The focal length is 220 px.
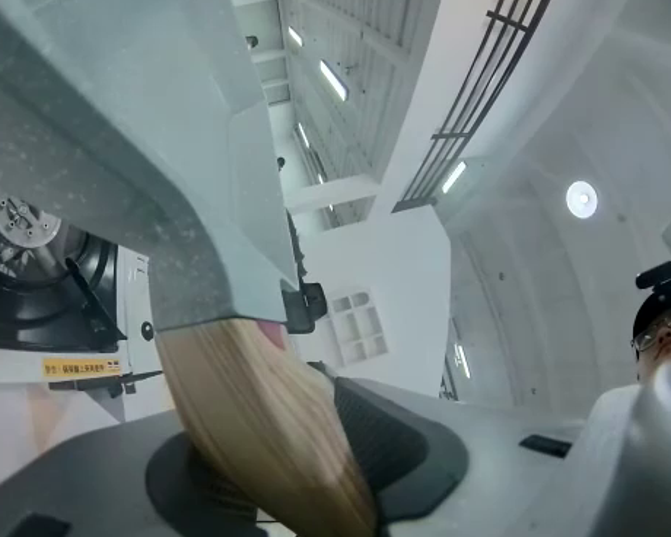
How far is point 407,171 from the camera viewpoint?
275.2 centimetres

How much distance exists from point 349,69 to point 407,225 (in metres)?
2.781

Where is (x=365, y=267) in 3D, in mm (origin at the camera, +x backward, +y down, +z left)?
(-3449, -11, -470)

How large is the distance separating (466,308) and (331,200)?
5.073 metres

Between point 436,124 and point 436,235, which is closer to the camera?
point 436,124

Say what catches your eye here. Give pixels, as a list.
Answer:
- handle (263,423)
- black burner (13,241)

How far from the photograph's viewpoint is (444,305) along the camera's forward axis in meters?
3.532

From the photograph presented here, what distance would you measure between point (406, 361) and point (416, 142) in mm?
2956

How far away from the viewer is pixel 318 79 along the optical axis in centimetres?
376.2

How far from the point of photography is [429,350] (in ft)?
10.767

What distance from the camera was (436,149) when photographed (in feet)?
9.128

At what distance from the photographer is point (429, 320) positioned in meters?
3.408

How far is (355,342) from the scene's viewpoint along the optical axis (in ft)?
9.932

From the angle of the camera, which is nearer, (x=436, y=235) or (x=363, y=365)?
(x=363, y=365)

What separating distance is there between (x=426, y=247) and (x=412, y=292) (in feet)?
2.904

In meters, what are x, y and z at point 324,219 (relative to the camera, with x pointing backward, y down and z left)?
(-5.160, -1.167, 0.249)

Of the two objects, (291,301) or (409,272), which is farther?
(409,272)

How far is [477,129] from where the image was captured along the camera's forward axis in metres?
2.549
